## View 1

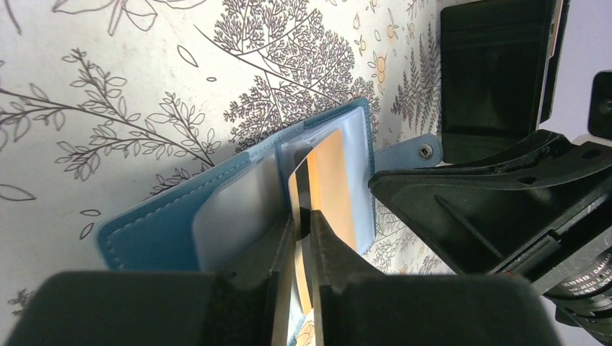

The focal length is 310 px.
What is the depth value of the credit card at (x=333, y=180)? Measured from the camera, the credit card at (x=333, y=180) is 166 mm away.
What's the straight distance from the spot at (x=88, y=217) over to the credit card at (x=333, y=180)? Taking depth into account, the spot at (x=88, y=217) and the credit card at (x=333, y=180) are 109 mm apart.
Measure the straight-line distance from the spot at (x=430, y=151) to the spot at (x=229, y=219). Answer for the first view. Taking depth into account, the spot at (x=430, y=151) and the spot at (x=229, y=219) are 134 mm apart.
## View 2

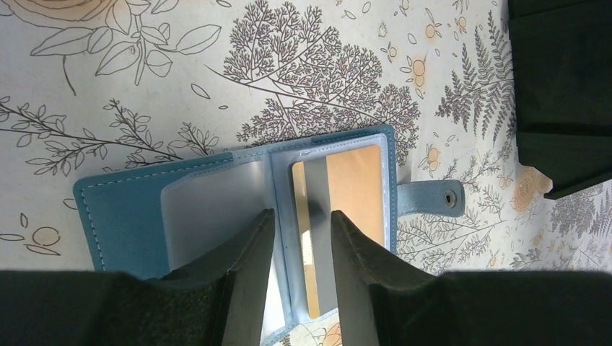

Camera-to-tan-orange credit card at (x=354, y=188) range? In this image, the depth of the tan-orange credit card at (x=354, y=188) is roughly 170 mm.
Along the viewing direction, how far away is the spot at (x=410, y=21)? From where the picture was taken, the spot at (x=410, y=21) is about 182 mm away.
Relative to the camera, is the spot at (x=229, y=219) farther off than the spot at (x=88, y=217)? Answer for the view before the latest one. Yes
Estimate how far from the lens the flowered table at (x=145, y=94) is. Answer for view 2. Along the camera's viewing axis, the flowered table at (x=145, y=94) is 117 mm out.
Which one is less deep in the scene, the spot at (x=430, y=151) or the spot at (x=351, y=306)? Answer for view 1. Of the spot at (x=430, y=151) and the spot at (x=351, y=306), the camera is closer to the spot at (x=351, y=306).
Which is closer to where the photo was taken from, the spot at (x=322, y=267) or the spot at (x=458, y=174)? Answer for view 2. Of the spot at (x=458, y=174) and the spot at (x=322, y=267), the one nearer the lens is the spot at (x=322, y=267).
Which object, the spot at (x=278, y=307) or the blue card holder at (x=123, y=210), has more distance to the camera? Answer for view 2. Of the spot at (x=278, y=307) and the blue card holder at (x=123, y=210), the one sitting further away is the spot at (x=278, y=307).
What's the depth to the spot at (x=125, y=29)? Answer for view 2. The depth of the spot at (x=125, y=29) is 111 mm.
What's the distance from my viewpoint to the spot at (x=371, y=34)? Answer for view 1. The camera depth at the spot at (x=371, y=34) is 187 mm.
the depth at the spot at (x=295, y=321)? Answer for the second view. From the look of it, the spot at (x=295, y=321) is 169 mm from the camera.
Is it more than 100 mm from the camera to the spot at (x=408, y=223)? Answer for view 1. Yes
